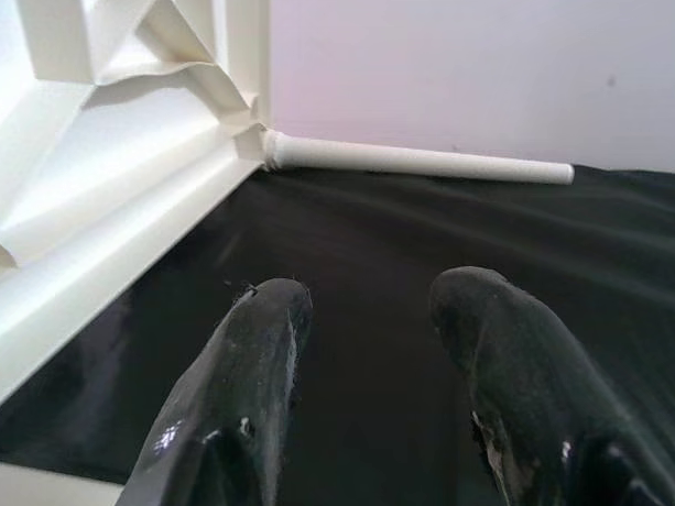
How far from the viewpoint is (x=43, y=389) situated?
0.217m

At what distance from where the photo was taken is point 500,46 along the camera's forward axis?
1.794 feet

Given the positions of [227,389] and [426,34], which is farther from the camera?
[426,34]

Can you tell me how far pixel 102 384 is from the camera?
0.221 meters

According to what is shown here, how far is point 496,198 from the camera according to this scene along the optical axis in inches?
19.72

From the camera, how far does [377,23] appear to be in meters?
0.580

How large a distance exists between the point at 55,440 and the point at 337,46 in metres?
0.559

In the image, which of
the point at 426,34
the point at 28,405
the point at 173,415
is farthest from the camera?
the point at 426,34

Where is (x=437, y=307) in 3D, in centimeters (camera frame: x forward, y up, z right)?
(9.4, -1.1, 2.1)

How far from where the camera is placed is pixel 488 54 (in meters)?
0.552

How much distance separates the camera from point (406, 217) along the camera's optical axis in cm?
45.0

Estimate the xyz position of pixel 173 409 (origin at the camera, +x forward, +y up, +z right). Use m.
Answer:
(0.062, -0.022, -0.023)

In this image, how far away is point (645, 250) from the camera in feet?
1.322

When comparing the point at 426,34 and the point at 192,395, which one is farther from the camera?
the point at 426,34

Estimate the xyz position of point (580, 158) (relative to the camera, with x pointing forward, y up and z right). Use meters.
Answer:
(0.561, 0.119, 0.308)

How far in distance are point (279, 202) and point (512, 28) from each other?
358 mm

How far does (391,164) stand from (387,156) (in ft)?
0.044

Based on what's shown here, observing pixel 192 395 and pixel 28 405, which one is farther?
pixel 28 405

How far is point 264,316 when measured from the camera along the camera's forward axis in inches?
2.97

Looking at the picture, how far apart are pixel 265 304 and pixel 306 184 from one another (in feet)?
1.535

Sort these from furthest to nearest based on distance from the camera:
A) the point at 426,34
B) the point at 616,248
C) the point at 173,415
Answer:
the point at 426,34
the point at 616,248
the point at 173,415

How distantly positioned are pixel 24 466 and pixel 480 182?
1.696 ft
